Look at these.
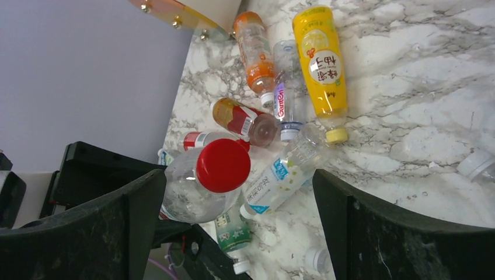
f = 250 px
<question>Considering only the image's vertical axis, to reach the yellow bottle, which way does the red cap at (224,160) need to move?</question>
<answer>Up.</answer>
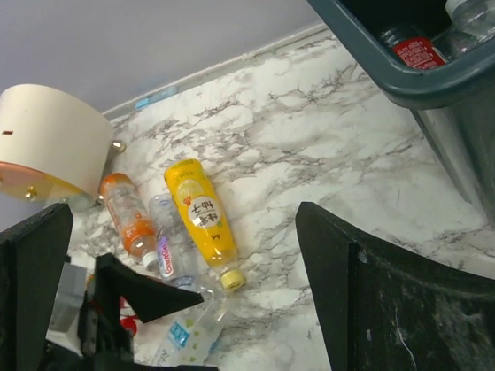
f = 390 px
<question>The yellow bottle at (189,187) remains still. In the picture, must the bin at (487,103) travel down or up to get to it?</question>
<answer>Down.</answer>
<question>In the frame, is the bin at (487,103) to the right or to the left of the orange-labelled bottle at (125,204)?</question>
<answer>Right.</answer>
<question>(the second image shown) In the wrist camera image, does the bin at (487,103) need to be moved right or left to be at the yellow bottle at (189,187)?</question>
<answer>Left.</answer>
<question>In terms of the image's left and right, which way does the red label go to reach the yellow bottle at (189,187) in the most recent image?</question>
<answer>Left.</answer>
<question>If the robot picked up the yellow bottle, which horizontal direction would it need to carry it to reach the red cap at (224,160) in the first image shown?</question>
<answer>Left.</answer>
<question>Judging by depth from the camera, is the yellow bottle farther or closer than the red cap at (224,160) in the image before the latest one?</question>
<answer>Farther.</answer>
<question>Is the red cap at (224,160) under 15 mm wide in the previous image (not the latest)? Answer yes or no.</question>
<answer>No.</answer>
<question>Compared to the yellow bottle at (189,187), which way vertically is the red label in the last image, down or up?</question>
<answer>Up.</answer>
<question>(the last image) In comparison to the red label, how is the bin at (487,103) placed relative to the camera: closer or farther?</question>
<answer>Closer.</answer>
